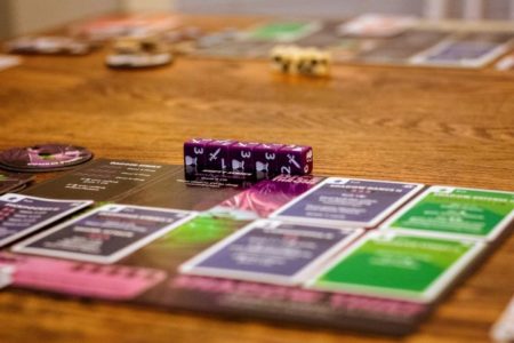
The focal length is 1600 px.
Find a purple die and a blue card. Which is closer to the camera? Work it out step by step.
Purple die: pixel (194, 156), depth ≈ 93.3 cm
Blue card: pixel (104, 232), depth ≈ 81.9 cm
Compare the depths: 81.9 < 93.3
Answer: blue card
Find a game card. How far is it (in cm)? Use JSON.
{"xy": [270, 252], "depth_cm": 78.0}
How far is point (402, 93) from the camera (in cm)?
117.0
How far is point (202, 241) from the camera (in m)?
0.799
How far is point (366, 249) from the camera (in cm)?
77.9
